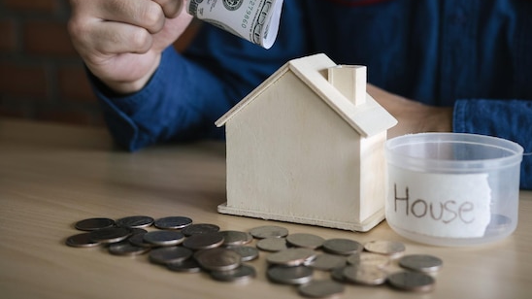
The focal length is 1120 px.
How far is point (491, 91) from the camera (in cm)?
94.7
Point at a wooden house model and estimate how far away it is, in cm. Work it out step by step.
Position in the image: (309, 149)
Endpoints: (282, 220), (340, 65)
Size in the image = sqrt((340 - 282)^2 + (220 - 65)^2) = 165 px
Physical size: about 9.8 cm
Depth = focal length * physical size / size in the image = 1120 * 9.8 / 165 = 66.5 cm
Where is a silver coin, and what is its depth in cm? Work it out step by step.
Position in the image: (291, 257)
Endpoints: (266, 259), (315, 254)
Size in the image = sqrt((315 - 266)^2 + (259 - 254)^2) = 49 px
Physical size: about 2.7 cm
Depth = focal length * physical size / size in the image = 1120 * 2.7 / 49 = 61.7 cm
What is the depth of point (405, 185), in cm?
62.9
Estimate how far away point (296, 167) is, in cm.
66.4
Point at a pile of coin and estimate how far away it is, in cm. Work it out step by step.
Position in the image: (249, 245)
Endpoints: (66, 239), (436, 271)
Size in the image = sqrt((436 - 66)^2 + (271 - 239)^2) = 371 px
Physical size: about 20.4 cm
Depth = focal length * physical size / size in the image = 1120 * 20.4 / 371 = 61.6 cm
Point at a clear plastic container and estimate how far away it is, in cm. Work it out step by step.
Position in the image: (452, 187)
Endpoints: (386, 184), (518, 190)
Size in the image = sqrt((518 - 386)^2 + (190 - 184)^2) = 132 px
Physical size: about 7.4 cm
Depth = focal length * physical size / size in the image = 1120 * 7.4 / 132 = 62.8 cm
